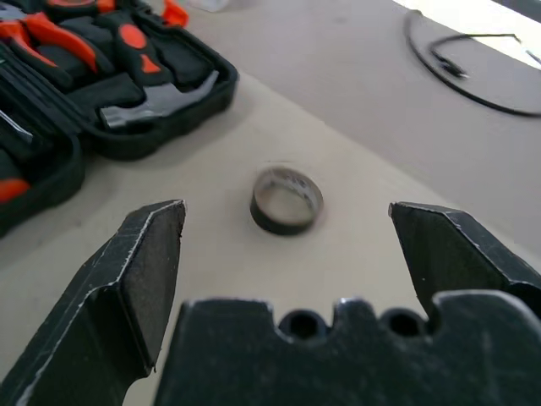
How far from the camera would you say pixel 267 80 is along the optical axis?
1.144 feet

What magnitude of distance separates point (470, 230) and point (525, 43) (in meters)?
0.646

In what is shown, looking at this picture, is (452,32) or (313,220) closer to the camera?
(313,220)

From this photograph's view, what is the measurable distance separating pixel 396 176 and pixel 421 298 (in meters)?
0.225

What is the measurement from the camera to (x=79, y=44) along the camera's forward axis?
0.277 m

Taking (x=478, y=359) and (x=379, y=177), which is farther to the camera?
(x=379, y=177)

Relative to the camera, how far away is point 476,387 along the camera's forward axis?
0.039 m

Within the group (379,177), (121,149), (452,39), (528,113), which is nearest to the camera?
(121,149)

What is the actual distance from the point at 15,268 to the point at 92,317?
17.0 cm

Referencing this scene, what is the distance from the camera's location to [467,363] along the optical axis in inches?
1.65

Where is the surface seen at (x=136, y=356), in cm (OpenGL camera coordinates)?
(-2.6, -3.1, -6.5)

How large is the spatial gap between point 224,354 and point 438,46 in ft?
1.824

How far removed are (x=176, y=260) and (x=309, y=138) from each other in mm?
231

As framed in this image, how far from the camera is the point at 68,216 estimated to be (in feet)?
0.685

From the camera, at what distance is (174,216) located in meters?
0.094

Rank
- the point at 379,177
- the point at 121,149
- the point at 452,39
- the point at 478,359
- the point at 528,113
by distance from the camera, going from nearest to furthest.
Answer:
the point at 478,359 < the point at 121,149 < the point at 379,177 < the point at 528,113 < the point at 452,39

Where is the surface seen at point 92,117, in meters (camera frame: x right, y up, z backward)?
(-0.125, 0.058, -0.237)

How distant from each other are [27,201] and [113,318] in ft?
0.547

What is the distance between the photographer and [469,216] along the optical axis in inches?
2.98

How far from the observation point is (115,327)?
6.1cm

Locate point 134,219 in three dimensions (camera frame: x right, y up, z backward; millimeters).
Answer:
(-31, -5, -77)

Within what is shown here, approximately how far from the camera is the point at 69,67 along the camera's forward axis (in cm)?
27.0

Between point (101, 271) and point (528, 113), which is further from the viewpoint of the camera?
point (528, 113)
